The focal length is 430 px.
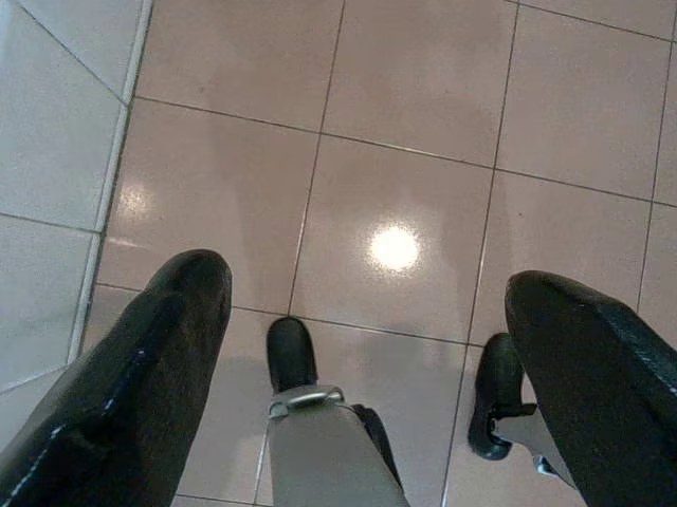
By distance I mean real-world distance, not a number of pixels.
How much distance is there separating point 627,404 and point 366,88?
0.66 m

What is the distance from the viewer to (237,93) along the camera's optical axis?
0.65m

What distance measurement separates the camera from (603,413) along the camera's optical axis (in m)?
0.07

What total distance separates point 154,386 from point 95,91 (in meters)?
0.60

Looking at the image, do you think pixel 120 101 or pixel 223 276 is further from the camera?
pixel 120 101

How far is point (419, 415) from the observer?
656 millimetres

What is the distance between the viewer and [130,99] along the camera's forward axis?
2.054ft

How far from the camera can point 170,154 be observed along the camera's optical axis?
25.17 inches

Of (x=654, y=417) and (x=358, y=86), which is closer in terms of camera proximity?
(x=654, y=417)

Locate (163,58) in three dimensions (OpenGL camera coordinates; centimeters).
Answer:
(-26.8, 28.8, -64.0)

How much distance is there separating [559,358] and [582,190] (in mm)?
705

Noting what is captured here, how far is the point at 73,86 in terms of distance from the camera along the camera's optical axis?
0.50 meters

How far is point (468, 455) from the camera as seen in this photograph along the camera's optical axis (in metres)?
0.66

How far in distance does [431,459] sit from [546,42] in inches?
26.77

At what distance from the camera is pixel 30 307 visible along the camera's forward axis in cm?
51.2

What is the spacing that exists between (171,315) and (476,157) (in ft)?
2.20

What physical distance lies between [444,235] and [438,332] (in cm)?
15.1

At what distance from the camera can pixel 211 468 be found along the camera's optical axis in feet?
2.08

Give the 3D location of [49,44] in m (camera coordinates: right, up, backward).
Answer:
(-0.306, 0.215, -0.447)

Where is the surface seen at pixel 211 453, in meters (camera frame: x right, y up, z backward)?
(-0.197, -0.302, -0.637)

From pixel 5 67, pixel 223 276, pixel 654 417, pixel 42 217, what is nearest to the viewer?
pixel 654 417

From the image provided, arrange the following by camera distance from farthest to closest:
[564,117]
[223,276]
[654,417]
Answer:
[564,117], [223,276], [654,417]
